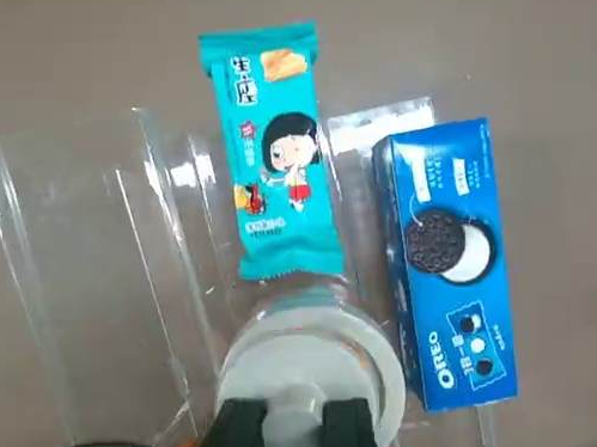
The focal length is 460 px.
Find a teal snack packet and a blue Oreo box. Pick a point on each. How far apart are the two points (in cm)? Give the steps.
Teal snack packet: pixel (259, 69), depth ≈ 22.0 cm
Blue Oreo box: pixel (434, 171), depth ≈ 27.2 cm
Gap across the image ≈ 10.3 cm
Depth gap = 27.2 − 22.0 = 5.2 cm
Straight-line distance = √(gap across the image² + depth gap²) = √(10.3² + 5.2²) = 11.5 cm
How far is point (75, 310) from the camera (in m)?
0.35
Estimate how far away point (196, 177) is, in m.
0.34
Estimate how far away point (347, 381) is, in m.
0.15
